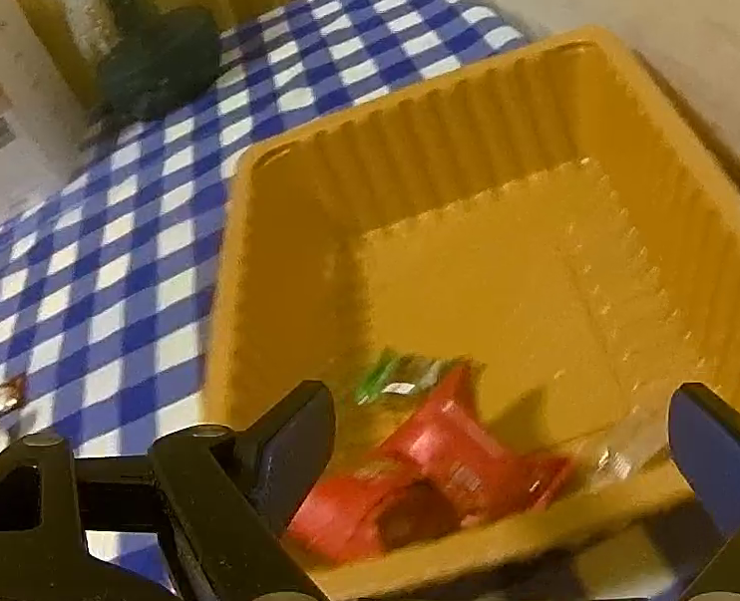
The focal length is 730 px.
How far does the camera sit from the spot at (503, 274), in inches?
Approximately 14.2 in.

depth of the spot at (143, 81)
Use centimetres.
Approximately 63.8 cm.

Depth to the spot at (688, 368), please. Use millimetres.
About 278 mm.

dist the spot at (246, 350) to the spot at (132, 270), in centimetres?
Estimated: 23.3 cm.

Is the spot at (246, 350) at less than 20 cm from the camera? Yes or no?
no

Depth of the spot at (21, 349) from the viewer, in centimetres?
49.5 cm.

